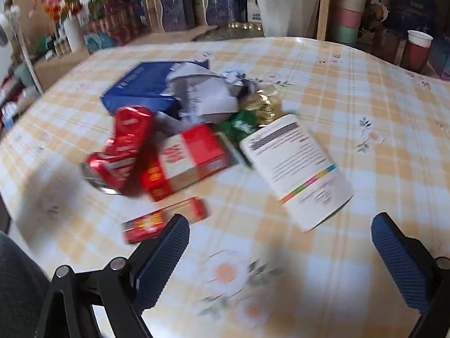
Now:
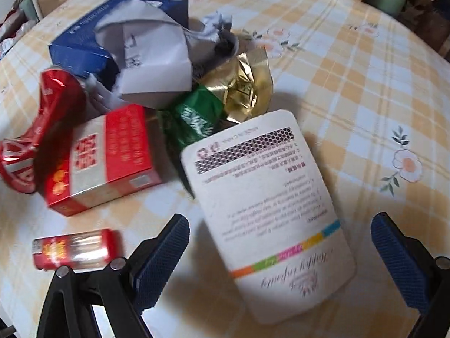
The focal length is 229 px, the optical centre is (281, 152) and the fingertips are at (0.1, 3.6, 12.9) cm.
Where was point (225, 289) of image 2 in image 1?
[278, 213]
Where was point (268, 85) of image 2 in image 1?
[279, 105]
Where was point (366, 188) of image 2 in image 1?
[347, 152]
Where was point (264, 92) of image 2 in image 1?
[277, 109]
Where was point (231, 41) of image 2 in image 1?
[246, 85]
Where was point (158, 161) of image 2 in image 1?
[224, 152]
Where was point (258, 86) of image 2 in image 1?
[273, 106]
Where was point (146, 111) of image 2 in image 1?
[210, 127]
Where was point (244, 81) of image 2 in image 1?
[265, 104]
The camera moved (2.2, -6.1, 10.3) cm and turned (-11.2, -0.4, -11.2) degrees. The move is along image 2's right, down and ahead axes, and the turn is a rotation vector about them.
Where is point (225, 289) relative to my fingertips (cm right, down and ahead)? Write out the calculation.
In image 1: (278, 213)
Lens distortion: too large to triangulate
Estimated depth ≈ 10.7 cm
Right of the camera ≈ -3.1 cm
Down from the camera ≈ 7.5 cm
Offset = (right, down, depth) - fingertips = (-3.1, 7.5, 10.7) - (0.1, 3.6, 12.9) = (-3.2, 3.9, -2.2) cm
Between the fingers? no
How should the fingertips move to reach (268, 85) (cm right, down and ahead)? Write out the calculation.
In image 1: (279, 105)
Lens distortion: small
Without the rotation = (279, 105) rotated by (11.2, 0.4, 11.2) degrees = (295, 57)
Disparity in y = 57 - 85 = -28 px
Pixels from centre = 57 - 152 = -95 px
Depth = (focal length * move down - pixels from centre * move ahead) / disparity = (229 * (-6.1) - (-95) * 10.3) / (-28) = (-1396.9 - (-978.5)) / (-28) = -418.4 / (-28) = 14.9 cm
Right of the camera ≈ -0.9 cm
Down from the camera ≈ -4.6 cm
Offset = (right, down, depth) - fingertips = (-0.9, -4.6, 14.9) - (0.1, 3.6, 12.9) = (-1.0, -8.2, 2.0) cm
Between the fingers? no
